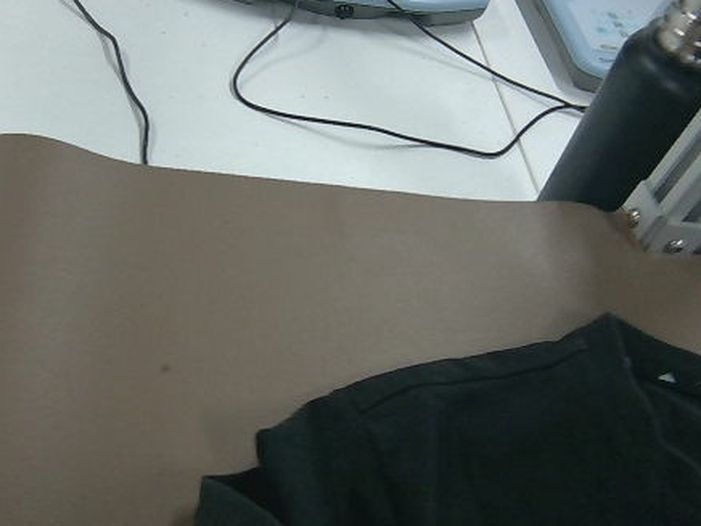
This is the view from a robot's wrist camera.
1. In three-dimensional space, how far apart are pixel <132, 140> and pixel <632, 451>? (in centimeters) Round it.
38
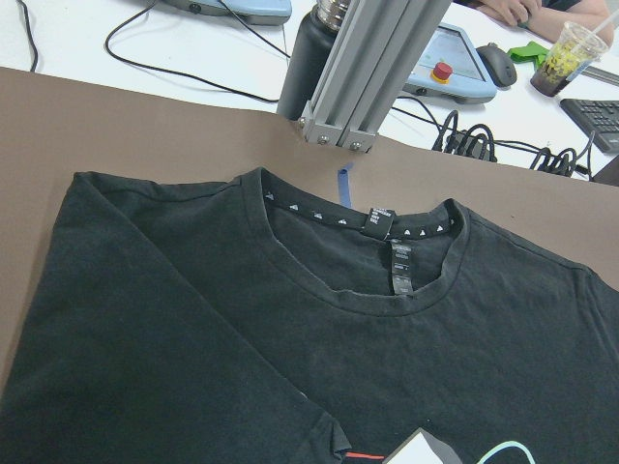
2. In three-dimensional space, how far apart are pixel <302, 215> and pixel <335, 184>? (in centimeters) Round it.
5
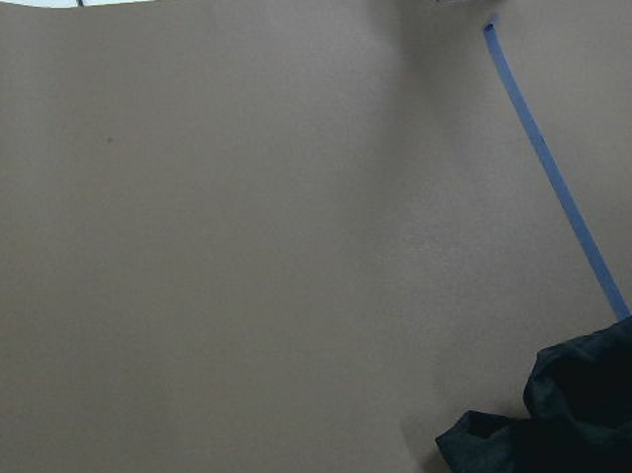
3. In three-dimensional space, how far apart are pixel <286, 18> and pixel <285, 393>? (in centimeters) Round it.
27
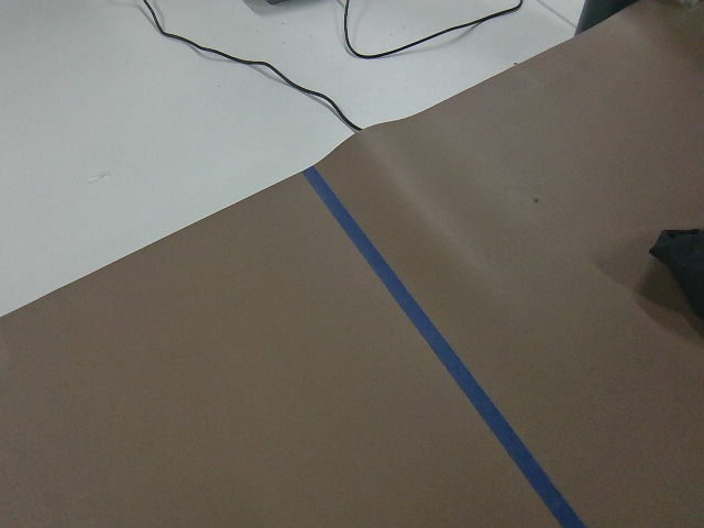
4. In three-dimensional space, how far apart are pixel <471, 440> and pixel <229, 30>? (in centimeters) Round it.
58
